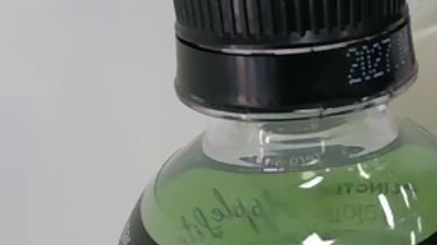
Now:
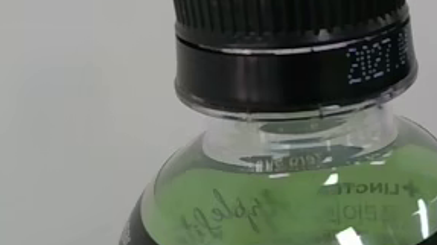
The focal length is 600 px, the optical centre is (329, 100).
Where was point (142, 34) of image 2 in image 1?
out of view
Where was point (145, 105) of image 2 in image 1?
out of view
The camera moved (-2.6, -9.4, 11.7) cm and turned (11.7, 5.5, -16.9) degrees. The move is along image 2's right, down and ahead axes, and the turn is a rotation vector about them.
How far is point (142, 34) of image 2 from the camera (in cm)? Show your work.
Match in image 1: out of view, so can't triangulate
Depth by eye ≈ 23.0 cm
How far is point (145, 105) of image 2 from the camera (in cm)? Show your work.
Match in image 1: out of view, so can't triangulate
Depth by eye ≈ 23.4 cm
